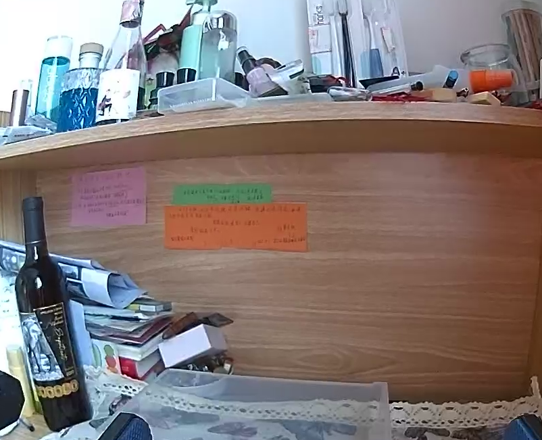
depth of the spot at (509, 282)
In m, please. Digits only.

0.486

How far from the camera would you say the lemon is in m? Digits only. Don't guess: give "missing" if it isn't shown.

missing

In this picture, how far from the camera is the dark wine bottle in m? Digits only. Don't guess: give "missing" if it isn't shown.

0.439

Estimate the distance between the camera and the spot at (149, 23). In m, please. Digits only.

0.610

